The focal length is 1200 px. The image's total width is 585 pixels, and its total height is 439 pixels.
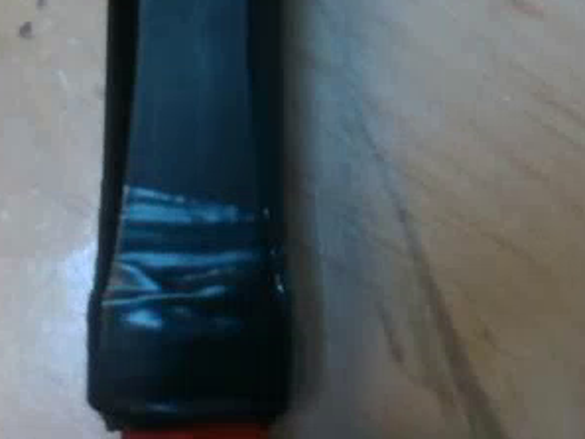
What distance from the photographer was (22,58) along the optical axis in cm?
17.6

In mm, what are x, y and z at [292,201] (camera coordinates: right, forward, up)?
(0, 176, 3)

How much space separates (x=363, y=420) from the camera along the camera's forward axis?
175mm

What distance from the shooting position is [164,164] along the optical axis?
0.14 meters

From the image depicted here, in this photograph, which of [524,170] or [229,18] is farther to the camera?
[524,170]

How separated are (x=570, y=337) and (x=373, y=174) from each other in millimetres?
38

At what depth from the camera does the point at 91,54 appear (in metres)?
0.18

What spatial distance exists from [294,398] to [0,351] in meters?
0.04

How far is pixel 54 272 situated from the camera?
6.91 inches

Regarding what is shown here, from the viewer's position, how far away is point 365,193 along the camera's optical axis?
17.6cm

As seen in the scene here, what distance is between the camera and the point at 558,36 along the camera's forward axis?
177 mm

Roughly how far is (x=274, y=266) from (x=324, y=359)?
0.03 m

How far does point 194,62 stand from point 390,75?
0.04m

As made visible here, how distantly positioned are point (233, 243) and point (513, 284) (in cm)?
4.9

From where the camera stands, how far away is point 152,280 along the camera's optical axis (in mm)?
147

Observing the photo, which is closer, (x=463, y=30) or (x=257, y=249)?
(x=257, y=249)

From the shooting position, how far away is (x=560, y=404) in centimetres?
17.5

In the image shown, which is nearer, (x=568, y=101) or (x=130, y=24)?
(x=130, y=24)

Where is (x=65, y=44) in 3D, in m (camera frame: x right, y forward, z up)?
(-0.032, 0.176, 0.025)

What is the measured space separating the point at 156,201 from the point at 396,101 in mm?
47

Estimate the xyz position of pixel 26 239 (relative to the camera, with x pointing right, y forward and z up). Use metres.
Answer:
(-0.038, 0.176, -0.003)
